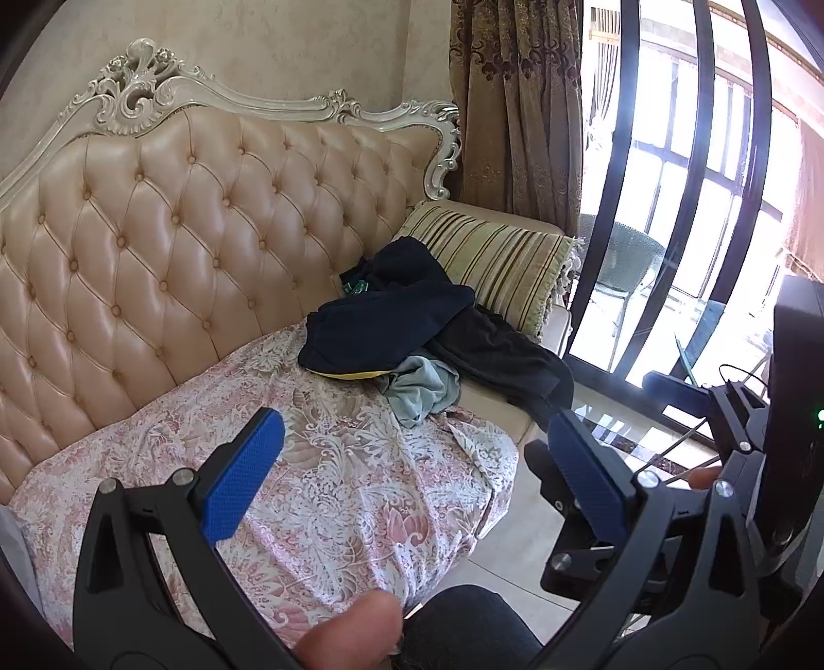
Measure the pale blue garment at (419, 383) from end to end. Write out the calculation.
Physical span ≈ 11.6 cm
Edge pixels: (405, 359), (437, 412)
Apparent span = √((437 - 405)² + (412 - 359)²) = 62 px
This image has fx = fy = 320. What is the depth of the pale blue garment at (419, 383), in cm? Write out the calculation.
Depth = focal length × physical span / apparent span = 320 × 11.6 / 62 = 59.9 cm
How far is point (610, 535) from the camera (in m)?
0.057
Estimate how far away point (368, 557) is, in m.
0.322
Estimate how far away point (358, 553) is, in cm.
32.3
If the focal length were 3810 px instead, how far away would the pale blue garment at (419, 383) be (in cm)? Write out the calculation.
Depth = focal length × physical span / apparent span = 3810 × 11.6 / 62 = 712.8 cm
